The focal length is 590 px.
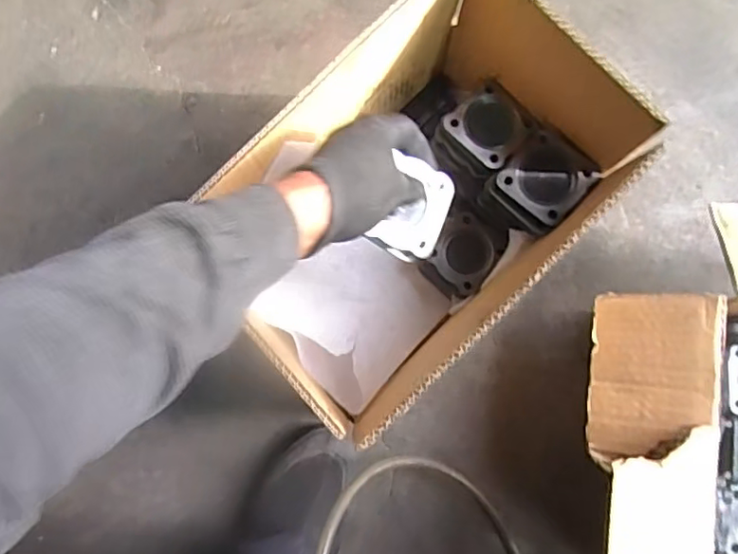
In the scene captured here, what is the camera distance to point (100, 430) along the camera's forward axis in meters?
0.263

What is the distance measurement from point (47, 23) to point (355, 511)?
2.355ft

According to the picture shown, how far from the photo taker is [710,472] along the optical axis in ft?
1.541

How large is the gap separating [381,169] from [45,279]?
215mm

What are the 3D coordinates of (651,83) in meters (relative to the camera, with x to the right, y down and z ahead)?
(0.334, -0.228, 0.710)

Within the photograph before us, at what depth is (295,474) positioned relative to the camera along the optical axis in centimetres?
61.4

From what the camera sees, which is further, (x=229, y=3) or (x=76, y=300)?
(x=229, y=3)

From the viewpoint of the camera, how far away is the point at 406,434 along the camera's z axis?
2.129 ft

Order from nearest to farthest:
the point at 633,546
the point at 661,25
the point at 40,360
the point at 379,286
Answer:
the point at 40,360 → the point at 633,546 → the point at 379,286 → the point at 661,25

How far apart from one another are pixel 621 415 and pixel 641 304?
10.1cm

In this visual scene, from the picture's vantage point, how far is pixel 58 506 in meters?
0.677

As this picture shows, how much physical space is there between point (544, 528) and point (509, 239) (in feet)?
1.035

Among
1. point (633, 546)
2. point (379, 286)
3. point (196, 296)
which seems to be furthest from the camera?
point (379, 286)

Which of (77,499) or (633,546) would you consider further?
(77,499)

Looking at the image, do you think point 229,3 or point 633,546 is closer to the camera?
point 633,546

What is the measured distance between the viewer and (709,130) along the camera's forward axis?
0.697m

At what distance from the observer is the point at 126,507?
666mm

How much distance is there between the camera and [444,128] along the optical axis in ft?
1.840

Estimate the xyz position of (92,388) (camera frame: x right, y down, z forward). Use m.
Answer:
(-0.119, 0.048, 0.250)

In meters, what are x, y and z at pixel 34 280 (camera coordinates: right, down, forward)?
(-0.144, 0.002, 0.250)

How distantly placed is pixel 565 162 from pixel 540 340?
220mm

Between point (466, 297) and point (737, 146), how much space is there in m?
0.372

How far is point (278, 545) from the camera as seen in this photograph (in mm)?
594
